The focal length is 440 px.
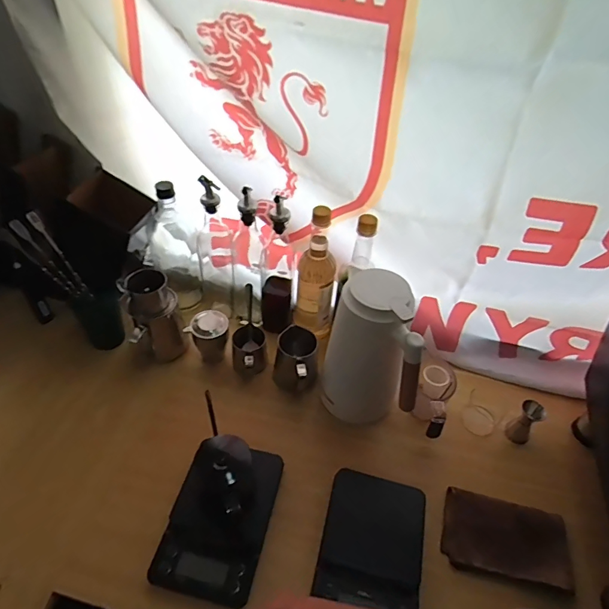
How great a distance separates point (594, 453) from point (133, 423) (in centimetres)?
73.7

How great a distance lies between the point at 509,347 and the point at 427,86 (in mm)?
489

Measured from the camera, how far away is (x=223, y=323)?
30.03 inches

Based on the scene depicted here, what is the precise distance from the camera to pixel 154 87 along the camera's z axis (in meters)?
0.62

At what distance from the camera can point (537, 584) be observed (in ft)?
1.81

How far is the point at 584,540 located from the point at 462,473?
6.72 inches

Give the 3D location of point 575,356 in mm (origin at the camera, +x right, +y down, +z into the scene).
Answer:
(484, 94, 779)

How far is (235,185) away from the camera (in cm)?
70.6

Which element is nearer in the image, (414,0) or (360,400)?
(414,0)

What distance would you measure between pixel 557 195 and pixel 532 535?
0.70 metres

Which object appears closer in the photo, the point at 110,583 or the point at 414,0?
the point at 414,0

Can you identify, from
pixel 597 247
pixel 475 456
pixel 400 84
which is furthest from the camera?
pixel 475 456

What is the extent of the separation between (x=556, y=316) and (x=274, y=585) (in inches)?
23.78

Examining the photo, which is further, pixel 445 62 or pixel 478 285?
pixel 478 285

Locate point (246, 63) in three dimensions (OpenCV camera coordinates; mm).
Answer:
(-73, -303, 548)

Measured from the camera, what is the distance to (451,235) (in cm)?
64.3

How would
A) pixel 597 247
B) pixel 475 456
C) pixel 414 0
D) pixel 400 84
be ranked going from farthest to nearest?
pixel 475 456, pixel 597 247, pixel 400 84, pixel 414 0

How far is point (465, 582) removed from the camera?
563 millimetres

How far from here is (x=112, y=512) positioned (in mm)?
614

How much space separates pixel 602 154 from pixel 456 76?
29.5cm

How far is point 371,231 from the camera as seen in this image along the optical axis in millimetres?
662

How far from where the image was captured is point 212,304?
889 millimetres

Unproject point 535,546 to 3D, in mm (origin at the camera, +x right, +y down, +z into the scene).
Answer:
(313, 328, 591)
